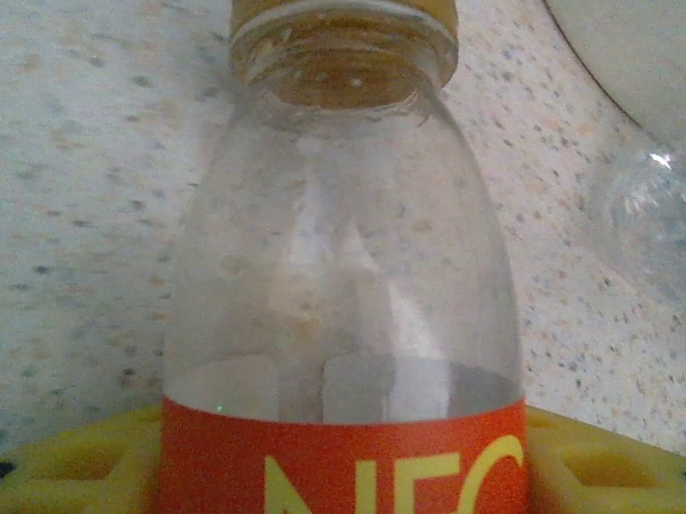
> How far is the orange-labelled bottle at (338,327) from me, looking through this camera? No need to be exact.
Around 6 cm.
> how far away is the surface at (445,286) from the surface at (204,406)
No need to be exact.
Around 4 cm.
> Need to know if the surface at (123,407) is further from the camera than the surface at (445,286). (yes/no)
Yes.
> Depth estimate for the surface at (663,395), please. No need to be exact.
Around 16 cm.
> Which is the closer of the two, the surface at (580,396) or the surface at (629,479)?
The surface at (629,479).
